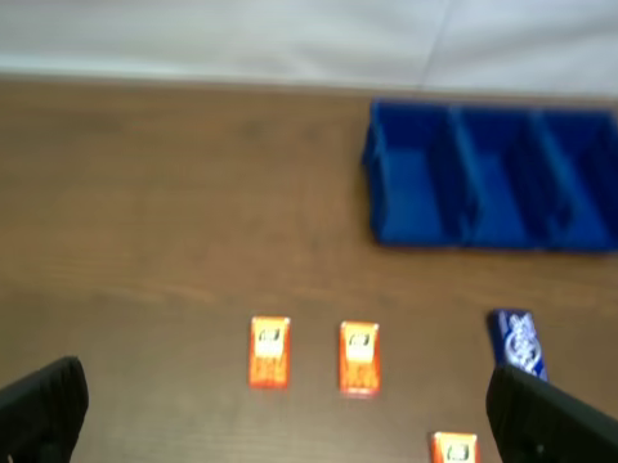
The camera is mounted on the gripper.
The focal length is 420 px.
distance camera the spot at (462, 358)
42 cm
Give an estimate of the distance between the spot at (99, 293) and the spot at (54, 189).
16 cm
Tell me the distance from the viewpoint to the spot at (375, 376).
40 cm
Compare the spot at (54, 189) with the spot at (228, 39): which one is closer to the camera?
the spot at (54, 189)
